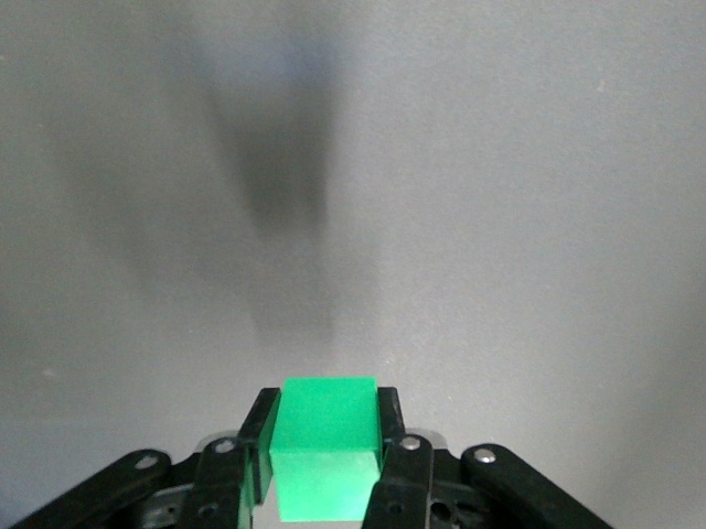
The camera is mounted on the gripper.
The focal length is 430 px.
Point to a green cube, then give the depth in inches. Format: JSON
=> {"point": [322, 446], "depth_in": 5.0}
how far point (362, 320) from point (416, 105)
I need it in inches. Format: JSON
=> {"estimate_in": 4.6}
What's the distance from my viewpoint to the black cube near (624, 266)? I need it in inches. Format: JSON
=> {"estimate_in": null}
